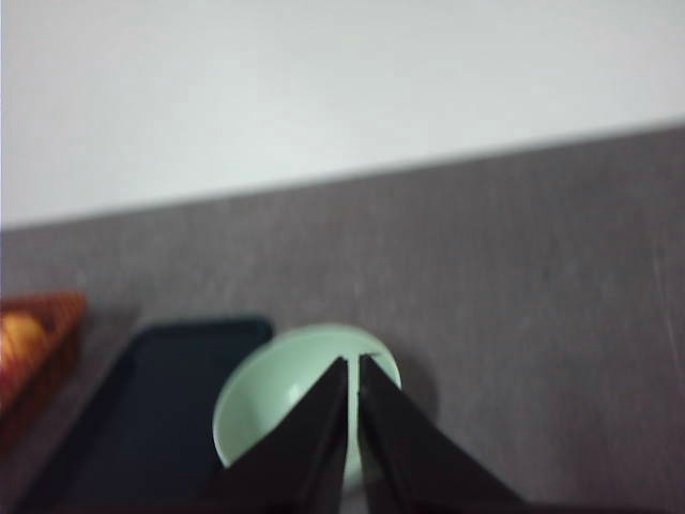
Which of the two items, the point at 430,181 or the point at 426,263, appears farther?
the point at 430,181

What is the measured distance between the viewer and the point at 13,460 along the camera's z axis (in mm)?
430

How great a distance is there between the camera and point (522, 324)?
42.9 centimetres

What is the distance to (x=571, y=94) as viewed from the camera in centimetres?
64.3

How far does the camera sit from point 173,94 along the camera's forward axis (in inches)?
28.07

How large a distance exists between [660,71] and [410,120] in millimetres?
319

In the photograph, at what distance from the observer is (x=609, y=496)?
0.303 m

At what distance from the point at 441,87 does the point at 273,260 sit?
12.82 inches

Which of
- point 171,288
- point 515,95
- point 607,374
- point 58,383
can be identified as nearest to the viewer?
point 607,374

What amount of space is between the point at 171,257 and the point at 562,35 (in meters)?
0.583

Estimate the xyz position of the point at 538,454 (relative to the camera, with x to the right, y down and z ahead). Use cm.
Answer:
(12.8, 13.6, 33.4)

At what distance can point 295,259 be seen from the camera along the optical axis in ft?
1.952

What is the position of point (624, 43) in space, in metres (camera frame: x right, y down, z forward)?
(0.336, -0.262, 0.599)

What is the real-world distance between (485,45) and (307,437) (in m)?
0.640

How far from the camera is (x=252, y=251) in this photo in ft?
2.083

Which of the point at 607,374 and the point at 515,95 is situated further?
the point at 515,95

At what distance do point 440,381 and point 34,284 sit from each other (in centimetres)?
60.8

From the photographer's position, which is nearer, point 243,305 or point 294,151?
point 243,305

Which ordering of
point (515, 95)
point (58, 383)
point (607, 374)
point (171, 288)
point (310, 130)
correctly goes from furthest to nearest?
point (310, 130) → point (515, 95) → point (171, 288) → point (58, 383) → point (607, 374)

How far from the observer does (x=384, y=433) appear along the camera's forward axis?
8.5 centimetres

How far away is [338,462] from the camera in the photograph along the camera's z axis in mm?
96

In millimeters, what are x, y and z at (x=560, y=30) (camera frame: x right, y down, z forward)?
(257, -278, 600)

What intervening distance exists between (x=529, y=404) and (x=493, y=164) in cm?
39.9
